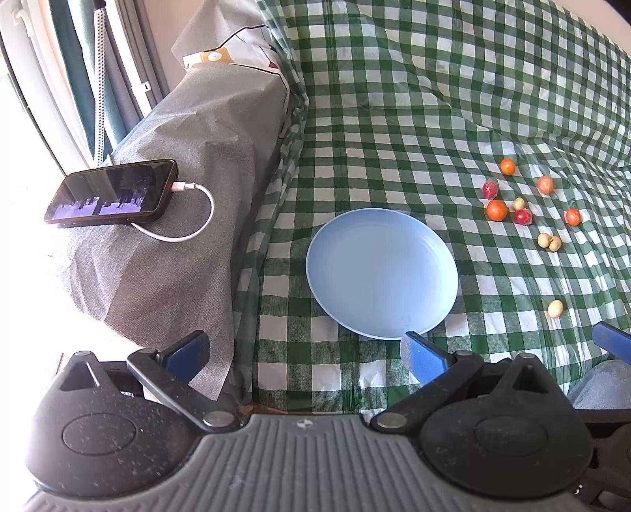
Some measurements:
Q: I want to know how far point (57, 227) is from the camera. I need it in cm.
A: 22.6
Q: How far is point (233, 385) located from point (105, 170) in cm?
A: 27.9
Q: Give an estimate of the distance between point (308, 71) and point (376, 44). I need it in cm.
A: 16.9
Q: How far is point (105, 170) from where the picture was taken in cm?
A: 25.7
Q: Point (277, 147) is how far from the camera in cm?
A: 48.0
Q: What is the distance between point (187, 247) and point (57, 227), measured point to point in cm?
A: 15.7
